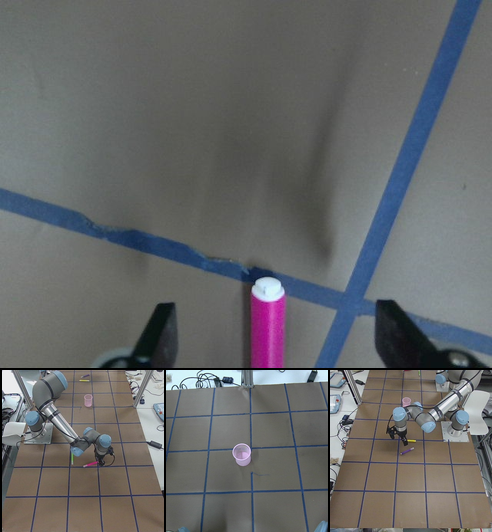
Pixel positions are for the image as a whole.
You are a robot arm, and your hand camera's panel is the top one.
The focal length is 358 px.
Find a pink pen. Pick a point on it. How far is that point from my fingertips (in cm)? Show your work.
Where the fingertips would meet: pixel (273, 312), depth ≈ 16.0 cm
Pink pen: pixel (267, 326), depth ≈ 16.6 cm
Ahead = object depth − fingertip depth = 16.6 − 16.0 = 0.6 cm
Right of the fingertips ≈ -0.2 cm
Down from the fingertips ≈ 0.9 cm
Total distance = √(ahead² + right² + down²) = √(0.6² + (-0.2)² + 0.9²) = 1.1 cm
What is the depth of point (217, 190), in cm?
16.6
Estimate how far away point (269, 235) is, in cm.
17.1
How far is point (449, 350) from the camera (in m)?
0.108
